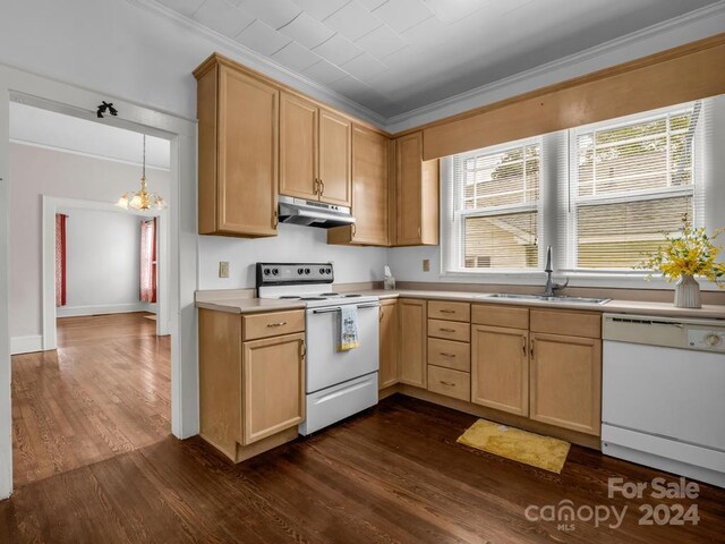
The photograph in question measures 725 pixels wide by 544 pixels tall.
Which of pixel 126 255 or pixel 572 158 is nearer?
pixel 572 158

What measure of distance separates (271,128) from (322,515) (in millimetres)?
2421

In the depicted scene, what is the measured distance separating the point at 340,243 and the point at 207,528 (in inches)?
93.2

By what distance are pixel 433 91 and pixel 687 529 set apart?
3522 millimetres

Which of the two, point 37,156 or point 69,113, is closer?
point 69,113

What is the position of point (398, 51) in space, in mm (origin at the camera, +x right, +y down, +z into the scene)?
(281, -1734, 2869)

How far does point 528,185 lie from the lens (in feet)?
10.6

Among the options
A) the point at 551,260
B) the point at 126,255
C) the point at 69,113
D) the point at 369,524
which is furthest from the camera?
the point at 126,255

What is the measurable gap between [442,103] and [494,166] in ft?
2.81

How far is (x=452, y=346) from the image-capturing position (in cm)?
296

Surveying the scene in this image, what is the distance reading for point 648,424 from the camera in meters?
2.09

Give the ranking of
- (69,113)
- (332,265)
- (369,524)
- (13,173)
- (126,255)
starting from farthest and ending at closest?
1. (126,255)
2. (13,173)
3. (332,265)
4. (69,113)
5. (369,524)

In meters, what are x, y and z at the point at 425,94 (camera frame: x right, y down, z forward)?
(0.62, -1.73, 3.57)

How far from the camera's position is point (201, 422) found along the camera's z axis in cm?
256

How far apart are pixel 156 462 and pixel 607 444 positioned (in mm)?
2758

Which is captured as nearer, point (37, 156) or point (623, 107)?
point (623, 107)

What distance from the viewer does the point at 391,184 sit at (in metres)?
3.76

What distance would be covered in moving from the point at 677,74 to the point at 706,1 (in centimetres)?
49

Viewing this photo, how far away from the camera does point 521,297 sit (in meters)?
2.99

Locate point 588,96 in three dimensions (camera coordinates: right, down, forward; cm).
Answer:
(163, -126, 262)

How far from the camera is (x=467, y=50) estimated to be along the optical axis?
9.29 ft

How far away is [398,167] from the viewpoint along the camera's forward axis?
3730 mm

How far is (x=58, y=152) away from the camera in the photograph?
497cm
